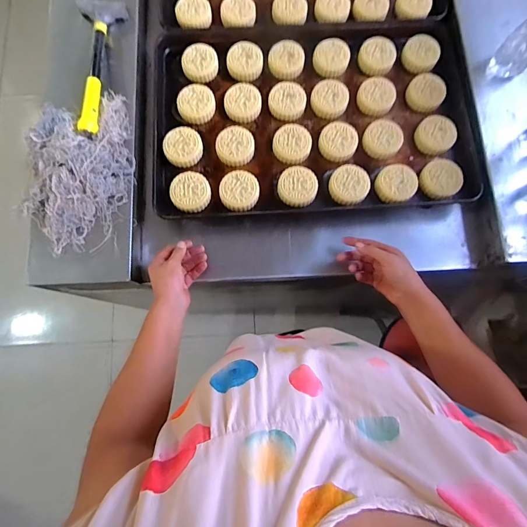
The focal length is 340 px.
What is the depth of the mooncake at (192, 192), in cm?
61.3
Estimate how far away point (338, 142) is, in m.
0.633
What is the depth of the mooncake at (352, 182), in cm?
62.3
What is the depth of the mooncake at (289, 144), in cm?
64.2
